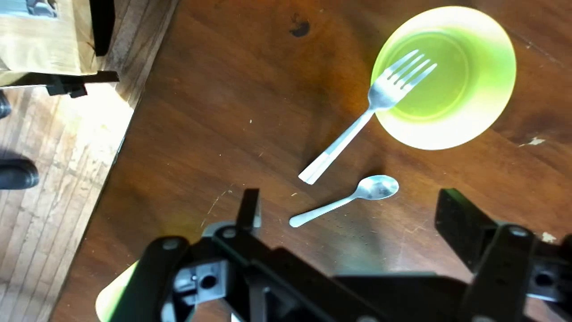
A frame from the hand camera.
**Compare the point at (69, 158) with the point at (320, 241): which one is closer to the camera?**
The point at (320, 241).

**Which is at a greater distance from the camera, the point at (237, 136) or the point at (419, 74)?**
The point at (237, 136).

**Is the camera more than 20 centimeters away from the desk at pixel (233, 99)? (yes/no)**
Yes.

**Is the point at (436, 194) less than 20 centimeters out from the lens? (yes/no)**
No.

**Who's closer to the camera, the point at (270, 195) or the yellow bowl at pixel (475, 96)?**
The yellow bowl at pixel (475, 96).

